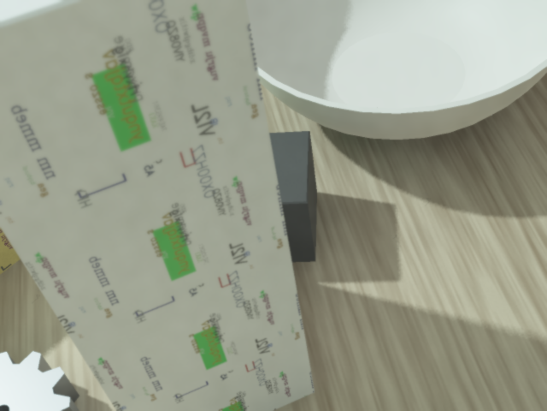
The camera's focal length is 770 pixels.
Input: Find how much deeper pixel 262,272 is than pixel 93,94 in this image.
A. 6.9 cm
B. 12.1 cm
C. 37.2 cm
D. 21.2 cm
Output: A
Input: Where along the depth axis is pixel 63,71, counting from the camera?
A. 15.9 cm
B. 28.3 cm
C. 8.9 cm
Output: A
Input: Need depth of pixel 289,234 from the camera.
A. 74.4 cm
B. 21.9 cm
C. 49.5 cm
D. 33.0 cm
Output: D
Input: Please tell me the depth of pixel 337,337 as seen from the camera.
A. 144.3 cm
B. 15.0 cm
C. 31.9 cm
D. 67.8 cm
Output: C
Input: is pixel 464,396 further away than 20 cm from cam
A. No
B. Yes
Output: B
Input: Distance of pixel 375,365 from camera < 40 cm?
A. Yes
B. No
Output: A
